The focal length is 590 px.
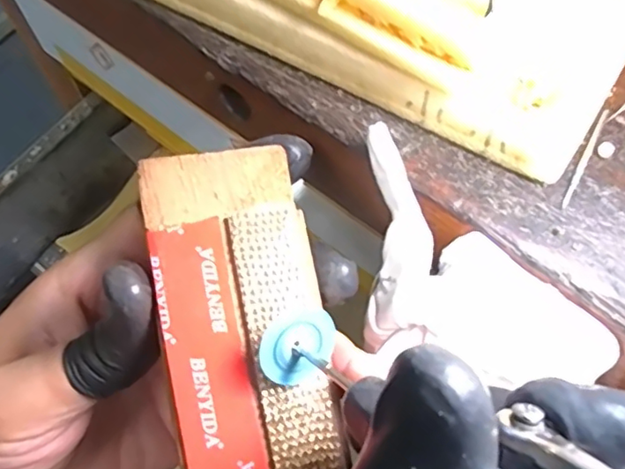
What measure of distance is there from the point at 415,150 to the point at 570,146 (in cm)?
4.9

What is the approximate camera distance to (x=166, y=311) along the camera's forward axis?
0.162m

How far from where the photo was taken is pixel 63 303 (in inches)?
7.82

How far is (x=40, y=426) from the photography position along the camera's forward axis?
17.8cm

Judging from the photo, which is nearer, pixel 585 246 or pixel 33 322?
pixel 585 246

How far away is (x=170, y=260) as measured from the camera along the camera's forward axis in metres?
0.166

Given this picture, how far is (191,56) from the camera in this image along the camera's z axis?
0.234m

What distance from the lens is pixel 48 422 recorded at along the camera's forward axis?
0.588 ft

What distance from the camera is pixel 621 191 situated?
0.592 feet

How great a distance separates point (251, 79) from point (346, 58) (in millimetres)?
38

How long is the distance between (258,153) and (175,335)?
0.213 ft

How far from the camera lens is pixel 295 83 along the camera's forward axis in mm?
211

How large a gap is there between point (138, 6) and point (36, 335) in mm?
128

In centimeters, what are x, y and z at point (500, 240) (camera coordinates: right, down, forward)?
(5.7, 0.2, 17.6)

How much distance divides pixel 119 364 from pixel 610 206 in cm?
15.5

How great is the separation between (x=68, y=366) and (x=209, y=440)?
0.053m

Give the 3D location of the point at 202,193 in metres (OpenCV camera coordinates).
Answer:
(-0.034, -0.012, 0.187)

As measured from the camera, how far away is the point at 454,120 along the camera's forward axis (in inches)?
7.35

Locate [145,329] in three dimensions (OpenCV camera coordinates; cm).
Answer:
(-4.6, 2.6, 16.4)
